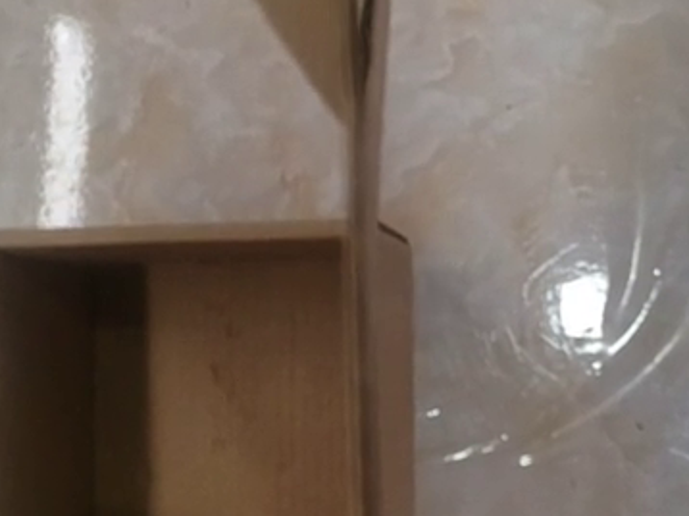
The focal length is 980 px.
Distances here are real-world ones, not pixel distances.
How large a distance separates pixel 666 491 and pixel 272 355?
127mm

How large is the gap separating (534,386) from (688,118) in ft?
0.334

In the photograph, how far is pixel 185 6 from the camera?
0.337 m

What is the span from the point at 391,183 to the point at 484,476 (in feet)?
0.318

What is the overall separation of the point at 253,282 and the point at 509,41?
4.63 inches

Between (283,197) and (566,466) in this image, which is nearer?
(566,466)

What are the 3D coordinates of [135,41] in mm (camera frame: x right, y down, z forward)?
(-74, -76, 336)

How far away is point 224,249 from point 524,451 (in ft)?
0.362

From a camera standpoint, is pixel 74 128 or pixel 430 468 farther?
pixel 74 128

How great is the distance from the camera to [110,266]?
0.297 meters

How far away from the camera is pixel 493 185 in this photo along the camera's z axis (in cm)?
31.2

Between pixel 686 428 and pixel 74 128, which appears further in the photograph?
pixel 74 128

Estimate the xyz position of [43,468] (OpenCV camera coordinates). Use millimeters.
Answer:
(-85, 60, 270)

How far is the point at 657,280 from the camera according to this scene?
30.0 centimetres

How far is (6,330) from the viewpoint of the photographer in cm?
25.6

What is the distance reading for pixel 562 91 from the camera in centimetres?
31.6

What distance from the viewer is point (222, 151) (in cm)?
32.4

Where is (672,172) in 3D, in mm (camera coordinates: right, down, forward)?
(106, -27, 307)

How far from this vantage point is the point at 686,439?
11.35 inches

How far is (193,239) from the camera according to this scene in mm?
245
